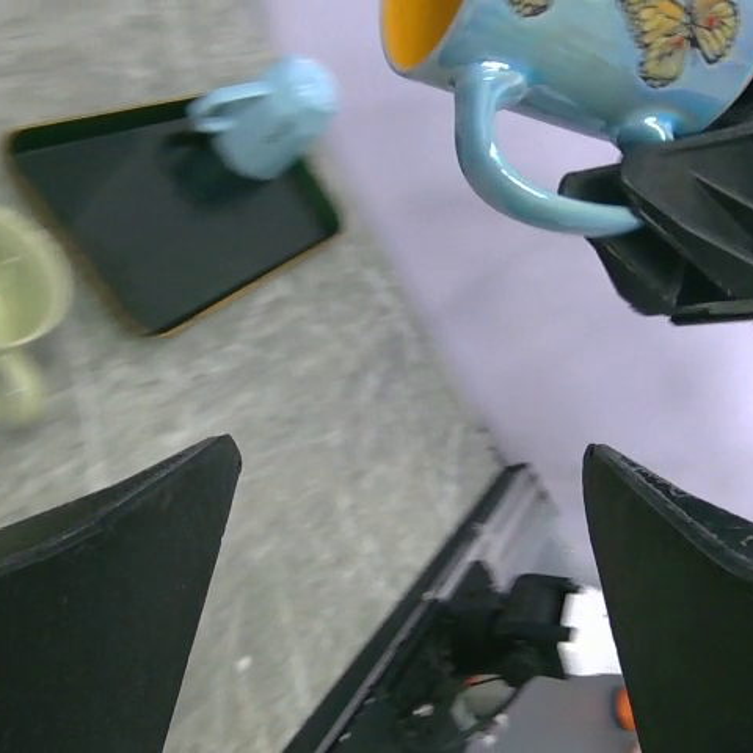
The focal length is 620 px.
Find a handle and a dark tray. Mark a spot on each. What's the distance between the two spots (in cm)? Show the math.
Handle: pixel (13, 388), depth: about 34.4 cm
Dark tray: pixel (173, 234), depth: about 54.2 cm
Difference in the image plane: about 13.4 cm
Depth difference = 54.2 - 34.4 = 19.8 cm
Distance = sqrt(difference in the image plane^2 + depth difference^2) = sqrt(13.4^2 + 19.8^2) = 23.9 cm
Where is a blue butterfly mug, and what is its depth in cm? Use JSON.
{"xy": [629, 74], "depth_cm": 19.4}
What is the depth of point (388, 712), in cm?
54.8
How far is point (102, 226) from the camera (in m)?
0.494
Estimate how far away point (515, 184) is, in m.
0.189
